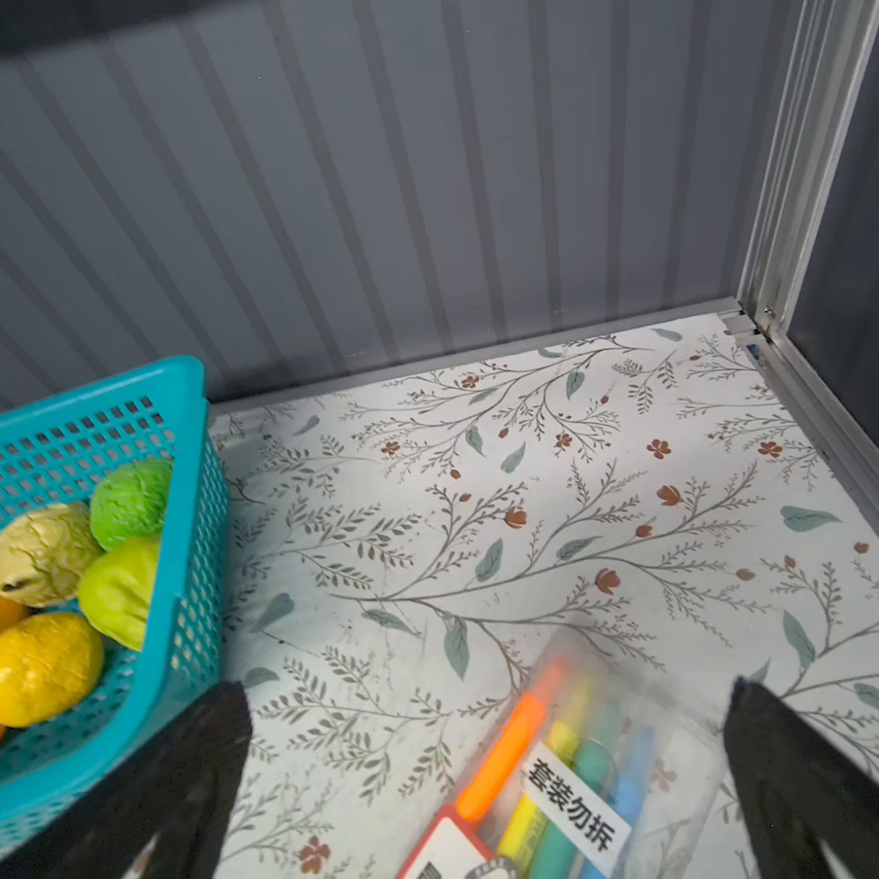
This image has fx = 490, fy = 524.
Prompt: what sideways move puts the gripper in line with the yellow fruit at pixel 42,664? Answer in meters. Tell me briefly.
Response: Roughly 0.260 meters left for the yellow fruit at pixel 42,664.

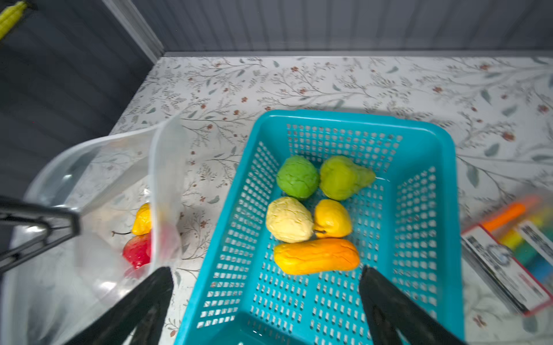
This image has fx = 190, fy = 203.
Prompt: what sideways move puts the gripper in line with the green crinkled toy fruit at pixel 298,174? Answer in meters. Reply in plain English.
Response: Roughly 0.053 meters right for the green crinkled toy fruit at pixel 298,174.

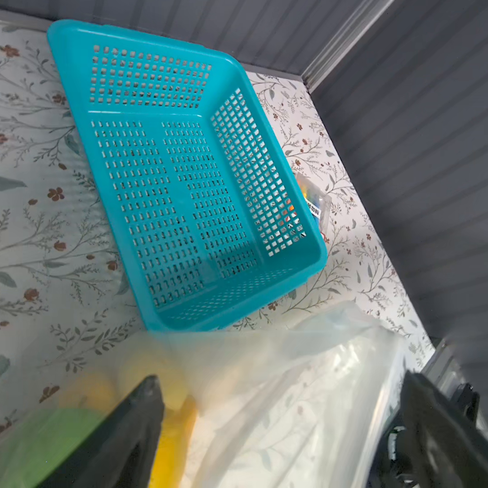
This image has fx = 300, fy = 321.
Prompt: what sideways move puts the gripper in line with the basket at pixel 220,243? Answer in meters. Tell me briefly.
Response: Roughly 0.088 meters left for the basket.

